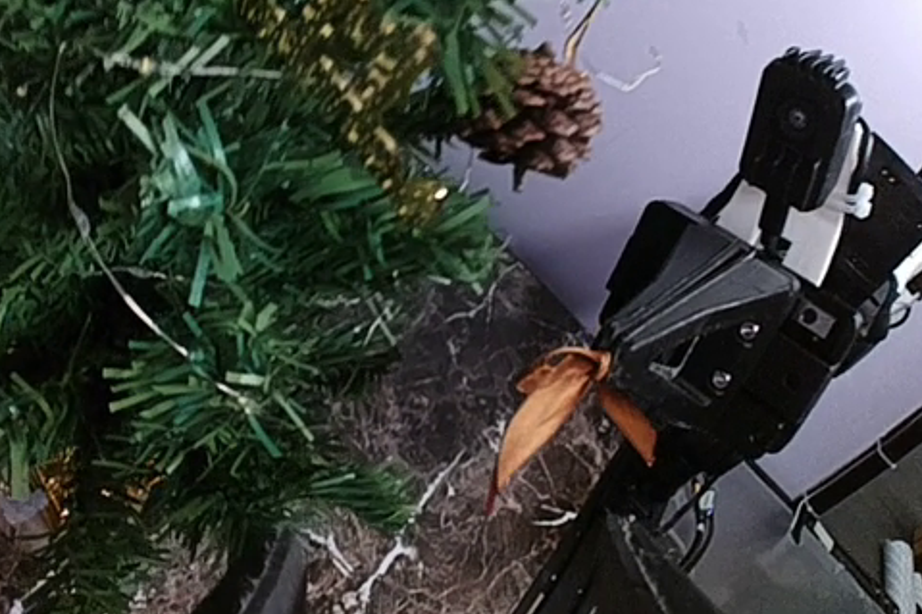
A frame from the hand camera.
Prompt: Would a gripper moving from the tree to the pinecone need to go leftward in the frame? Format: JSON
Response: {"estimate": "no"}

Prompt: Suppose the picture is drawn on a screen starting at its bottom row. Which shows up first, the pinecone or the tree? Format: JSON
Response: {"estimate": "the tree"}

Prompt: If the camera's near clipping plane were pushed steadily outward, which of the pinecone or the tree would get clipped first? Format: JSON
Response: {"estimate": "the tree"}

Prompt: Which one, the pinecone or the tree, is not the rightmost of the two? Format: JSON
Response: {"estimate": "the tree"}

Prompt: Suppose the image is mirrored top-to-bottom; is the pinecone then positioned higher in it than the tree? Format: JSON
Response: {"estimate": "no"}

